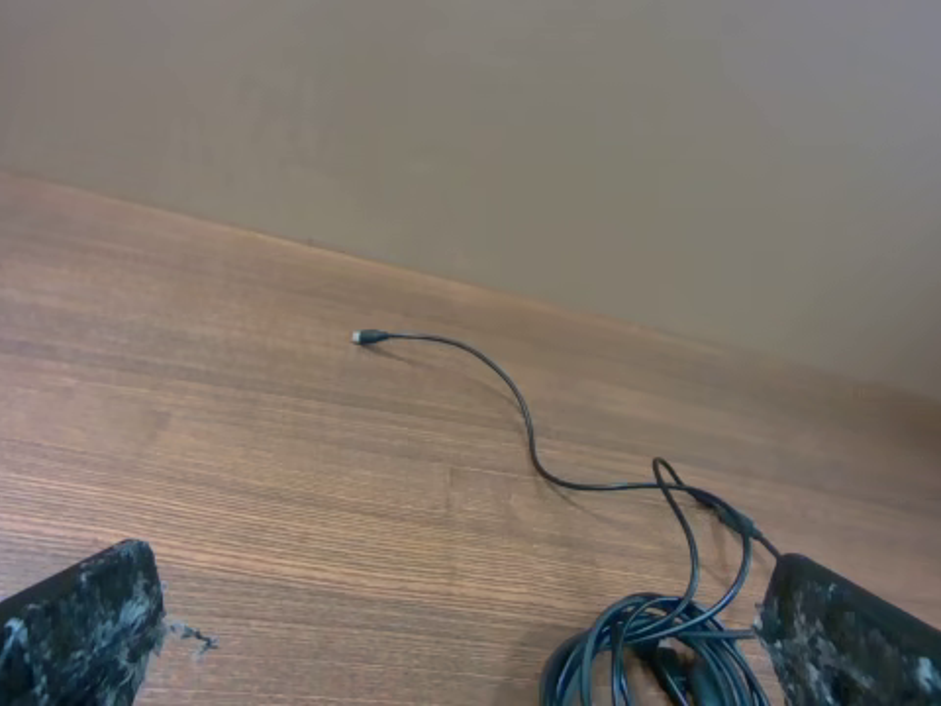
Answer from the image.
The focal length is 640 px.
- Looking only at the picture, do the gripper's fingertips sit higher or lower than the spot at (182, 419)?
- The gripper's fingertips are lower in the picture.
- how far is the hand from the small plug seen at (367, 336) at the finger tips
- Around 39.7 centimetres to the small plug seen at (367, 336).
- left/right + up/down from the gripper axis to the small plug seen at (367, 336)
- To center the small plug seen at (367, 336) on the tool axis, the gripper moves 7.9 centimetres left and 12.7 centimetres down.
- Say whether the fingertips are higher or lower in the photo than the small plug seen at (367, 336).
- The fingertips are lower in the photo.
